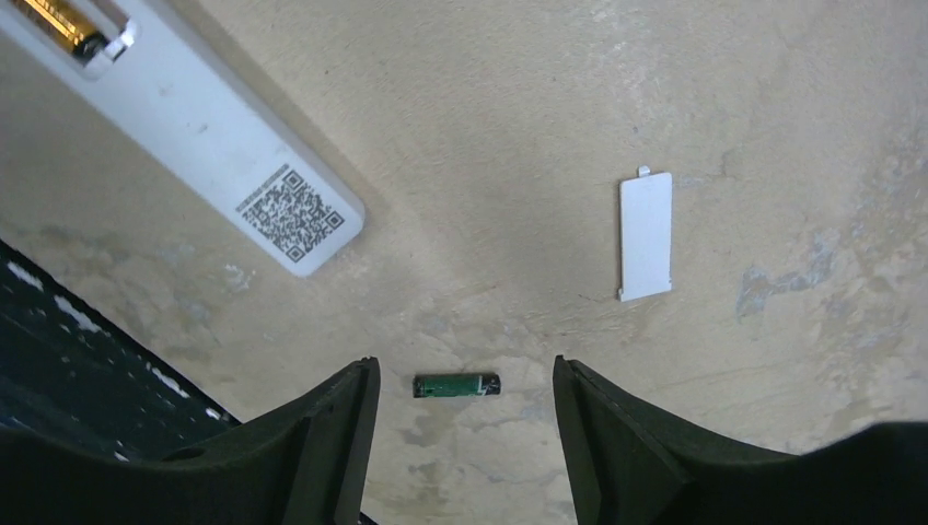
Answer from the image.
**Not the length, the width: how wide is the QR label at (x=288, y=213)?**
2.6 cm

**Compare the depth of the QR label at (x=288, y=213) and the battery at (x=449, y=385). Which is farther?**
The battery

